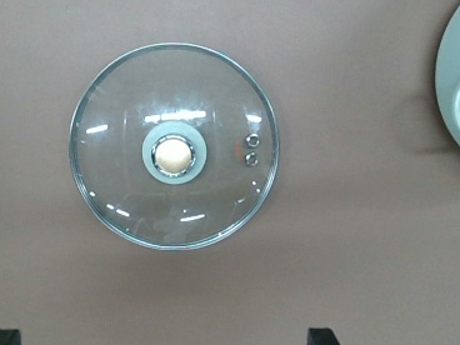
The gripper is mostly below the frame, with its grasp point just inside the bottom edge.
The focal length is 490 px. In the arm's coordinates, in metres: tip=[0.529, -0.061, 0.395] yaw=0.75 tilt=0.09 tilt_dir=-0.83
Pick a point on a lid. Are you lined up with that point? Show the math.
Lid: pixel (174, 135)
Going straight down, the gripper lands at: (187, 156)
Offset right in the picture ≈ -0.014 m
Offset up in the picture ≈ 0.021 m
Picture right, in the arm's axes = (cos(yaw), sin(yaw)) = (cos(0.75), sin(0.75)) = (0.732, 0.682)
Picture up, in the arm's axes = (-sin(yaw), cos(yaw)) = (-0.682, 0.732)
Move = offset right × picture right + offset up × picture up = -0.014 × (0.732, 0.682) + 0.021 × (-0.682, 0.732) = (-0.025, 0.006) m
New position = tip + move = (0.529, -0.061) + (-0.025, 0.006) = (0.504, -0.055) m
Length of the move = √((-0.025)² + 0.006²) = 0.026 m
Lined up (within 0.02 m)? 0.026 ≥ 0.02, so no
